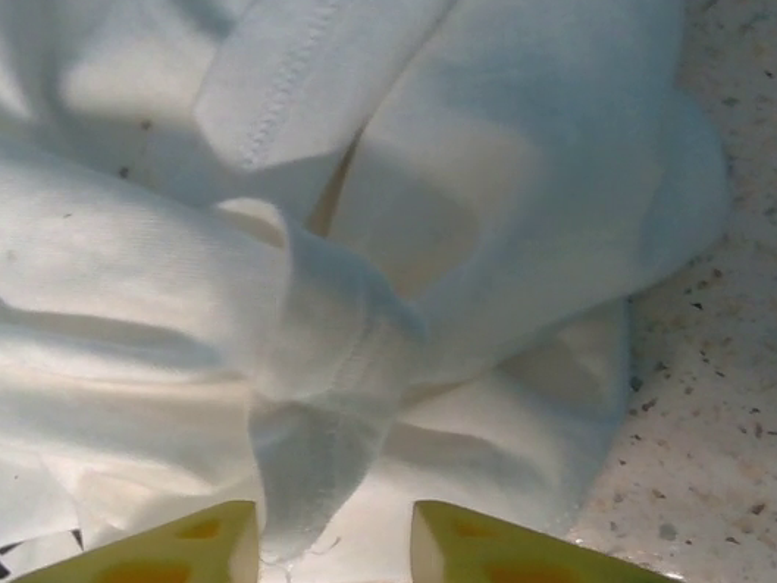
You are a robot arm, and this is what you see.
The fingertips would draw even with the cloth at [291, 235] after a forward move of 2.3cm.
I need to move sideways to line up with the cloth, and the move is 0.7cm to the left.
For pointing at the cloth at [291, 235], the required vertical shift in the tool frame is up.
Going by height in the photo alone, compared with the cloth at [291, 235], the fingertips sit lower.
